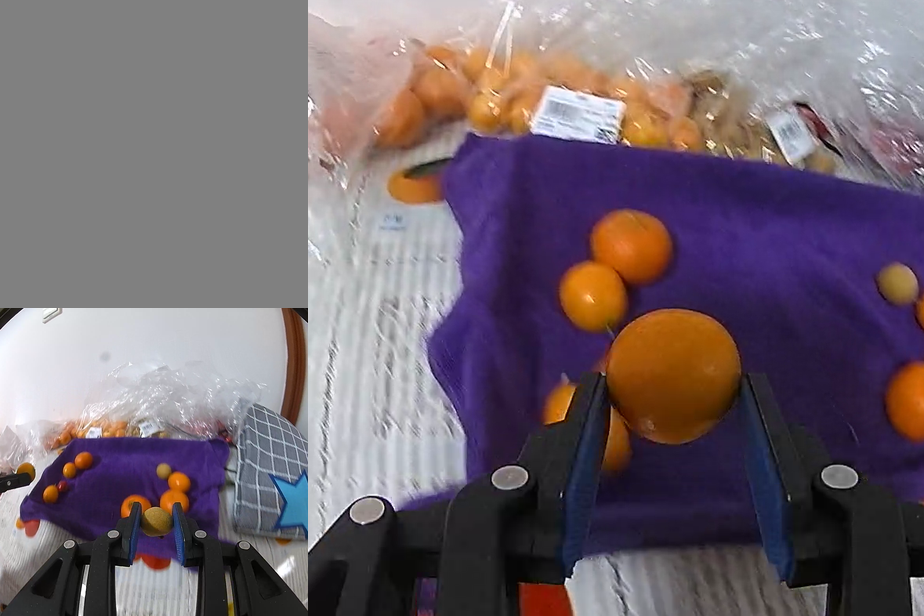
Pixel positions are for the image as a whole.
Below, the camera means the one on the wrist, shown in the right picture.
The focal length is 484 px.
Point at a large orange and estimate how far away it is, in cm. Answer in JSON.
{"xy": [674, 374], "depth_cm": 11.2}
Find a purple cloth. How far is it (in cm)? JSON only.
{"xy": [759, 222], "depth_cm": 31.3}
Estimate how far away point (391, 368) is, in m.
0.195
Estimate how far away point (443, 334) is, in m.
0.185
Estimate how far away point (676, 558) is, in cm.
17.7
